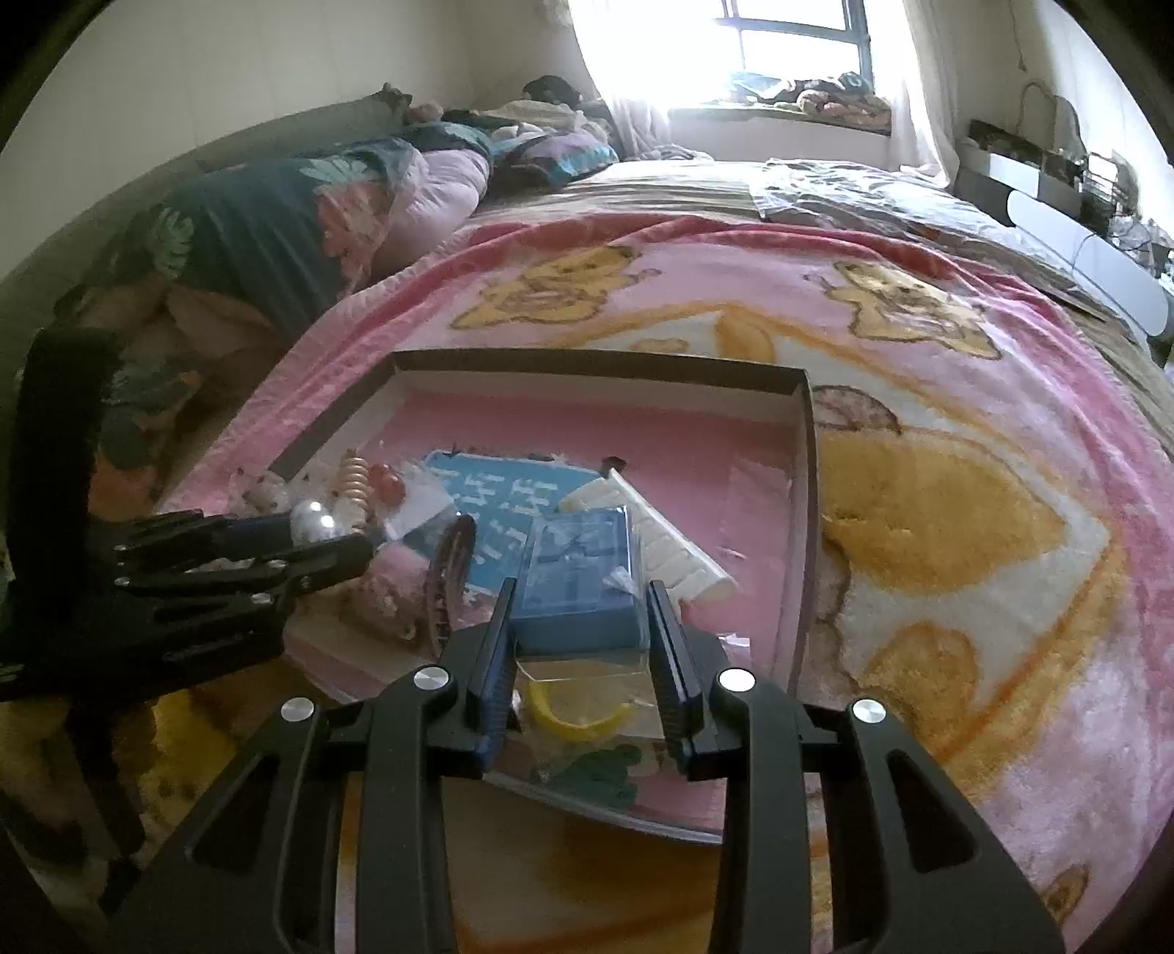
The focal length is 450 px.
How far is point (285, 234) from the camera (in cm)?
39.1
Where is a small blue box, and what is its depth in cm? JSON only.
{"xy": [572, 604], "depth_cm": 9.7}
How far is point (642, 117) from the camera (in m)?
1.850
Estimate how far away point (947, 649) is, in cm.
13.5
